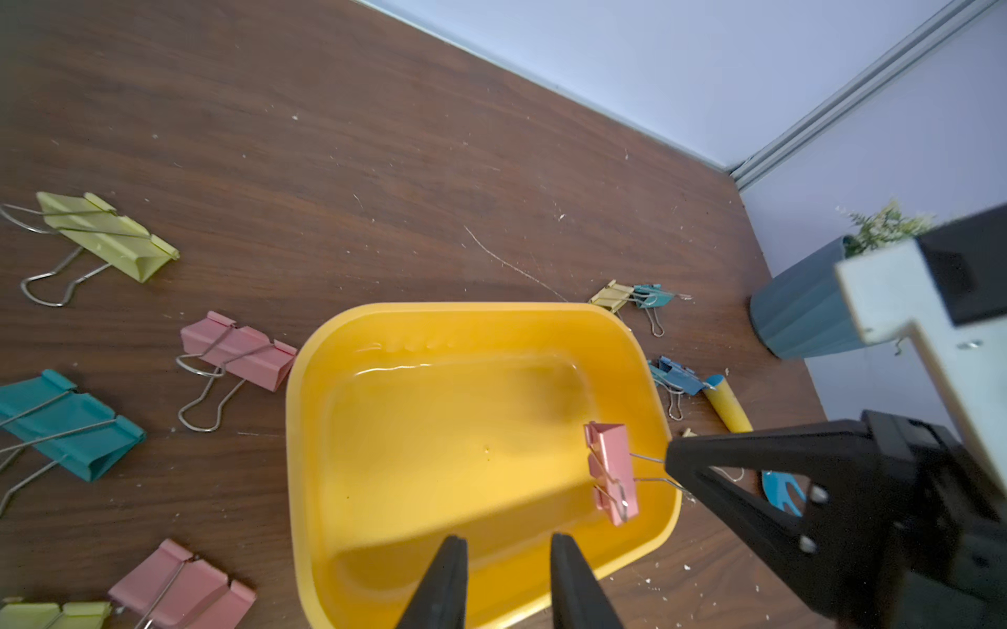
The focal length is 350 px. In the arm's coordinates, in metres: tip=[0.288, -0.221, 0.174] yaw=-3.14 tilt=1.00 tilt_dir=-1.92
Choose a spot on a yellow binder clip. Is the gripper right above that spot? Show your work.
Yellow binder clip: pixel (85, 219)
Spot straight below the gripper: (385, 526)
Error right in the image: about -0.183 m
Error up in the image: about 0.143 m
Image right, in the arm's axes = (cos(yaw), sin(yaw)) = (cos(-3.14), sin(-3.14)) = (-1.000, -0.002)
Image up, in the arm's axes = (-sin(yaw), cos(yaw)) = (0.002, -1.000)
Move = error right * image right + error up * image up = -0.183 * (-1.000, -0.002) + 0.143 * (0.002, -1.000) = (0.183, -0.143) m
Goal = tip + move = (0.288, -0.221) + (0.183, -0.143) = (0.471, -0.364) m
Distance to move = sqrt(0.183^2 + (-0.143)^2) = 0.232 m
Lined up (within 0.02 m)? 0.232 >= 0.02, so no
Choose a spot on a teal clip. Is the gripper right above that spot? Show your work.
Teal clip: pixel (92, 437)
Spot straight below the gripper: (385, 526)
Error right in the image: about -0.143 m
Error up in the image: about 0.037 m
Image right, in the arm's axes = (cos(yaw), sin(yaw)) = (cos(-3.14), sin(-3.14)) = (-1.000, -0.002)
Image up, in the arm's axes = (-sin(yaw), cos(yaw)) = (0.002, -1.000)
Move = error right * image right + error up * image up = -0.143 * (-1.000, -0.002) + 0.037 * (0.002, -1.000) = (0.143, -0.037) m
Goal = tip + move = (0.288, -0.221) + (0.143, -0.037) = (0.431, -0.258) m
Distance to move = sqrt(0.143^2 + (-0.037)^2) = 0.148 m
Lined up (within 0.02 m)? 0.148 >= 0.02, so no
